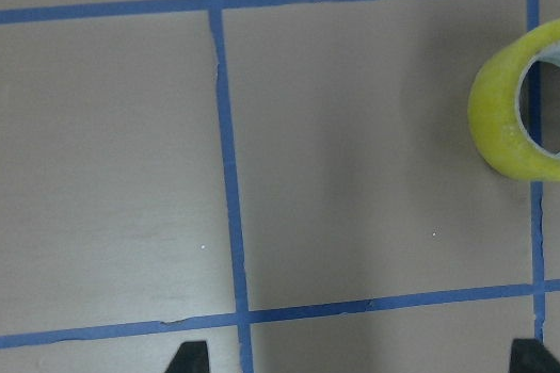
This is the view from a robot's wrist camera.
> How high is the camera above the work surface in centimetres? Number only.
38.7
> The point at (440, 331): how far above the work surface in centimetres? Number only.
0.0
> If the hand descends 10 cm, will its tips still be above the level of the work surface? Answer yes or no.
Yes.
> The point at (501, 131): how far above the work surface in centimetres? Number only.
4.7
